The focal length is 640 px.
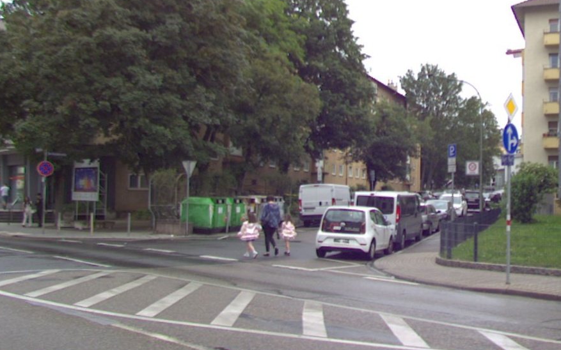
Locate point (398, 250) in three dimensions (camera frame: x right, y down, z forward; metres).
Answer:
(4.10, 2.57, 21.76)

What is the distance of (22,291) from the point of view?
11.0 meters

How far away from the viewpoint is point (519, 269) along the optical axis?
1341 centimetres

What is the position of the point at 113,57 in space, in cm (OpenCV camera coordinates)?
(-659, -464, 2749)

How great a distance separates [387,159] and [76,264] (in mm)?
49102

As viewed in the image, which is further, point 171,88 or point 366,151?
point 366,151

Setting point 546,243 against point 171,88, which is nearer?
point 546,243

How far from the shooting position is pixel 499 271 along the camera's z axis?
13797 mm

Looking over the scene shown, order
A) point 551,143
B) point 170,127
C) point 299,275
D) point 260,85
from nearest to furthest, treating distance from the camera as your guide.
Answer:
point 299,275, point 170,127, point 260,85, point 551,143

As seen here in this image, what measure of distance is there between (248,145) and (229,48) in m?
5.16

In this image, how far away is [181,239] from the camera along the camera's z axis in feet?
89.4

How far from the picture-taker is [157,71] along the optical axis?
1141 inches

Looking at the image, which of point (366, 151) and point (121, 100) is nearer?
point (121, 100)

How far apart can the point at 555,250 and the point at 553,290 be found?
12.7ft

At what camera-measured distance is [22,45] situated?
109 ft

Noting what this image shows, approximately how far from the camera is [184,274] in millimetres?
14167

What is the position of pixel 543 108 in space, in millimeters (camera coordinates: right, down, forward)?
(22864, -5666, 52838)

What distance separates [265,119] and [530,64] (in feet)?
98.2

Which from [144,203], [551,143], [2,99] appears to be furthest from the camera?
[551,143]

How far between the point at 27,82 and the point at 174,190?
1056 cm

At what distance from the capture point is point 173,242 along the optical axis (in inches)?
1054

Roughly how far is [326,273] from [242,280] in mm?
2742

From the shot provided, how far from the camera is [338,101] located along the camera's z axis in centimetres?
5407
